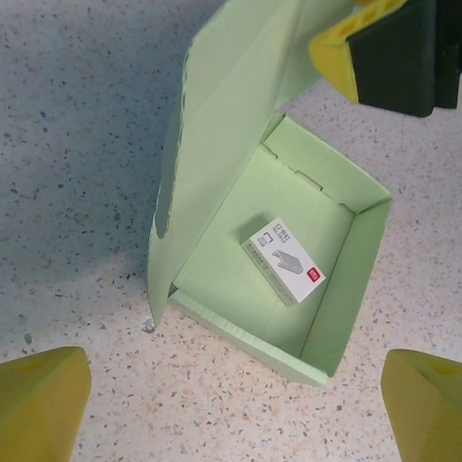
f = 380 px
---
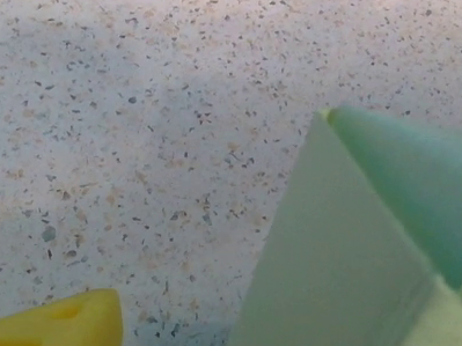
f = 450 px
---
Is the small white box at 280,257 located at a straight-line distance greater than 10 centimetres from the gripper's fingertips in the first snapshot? Yes
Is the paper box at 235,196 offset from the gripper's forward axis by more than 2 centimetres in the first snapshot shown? Yes
